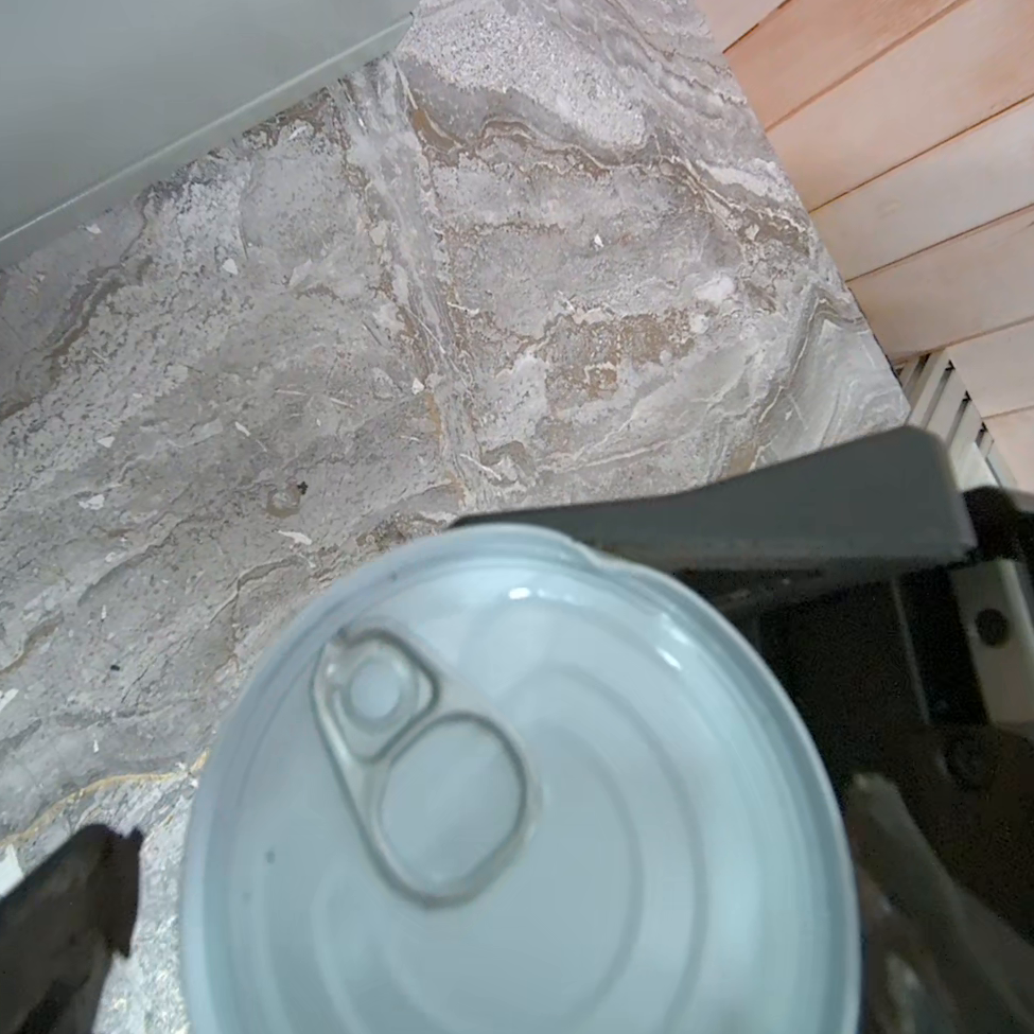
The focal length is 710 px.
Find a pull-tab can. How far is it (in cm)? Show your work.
Position in the image: (518, 847)
Edge pixels: (197, 793), (831, 793)
Size in pixels = 831 − 197 = 634 px
Physical size ≈ 7.4 cm
Distance from the camera = focal length × physical size / size in pixels = 710 × 7.4 / 634 = 8.3 cm
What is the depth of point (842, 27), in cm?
49.8
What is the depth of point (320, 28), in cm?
25.3
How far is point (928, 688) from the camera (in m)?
0.120
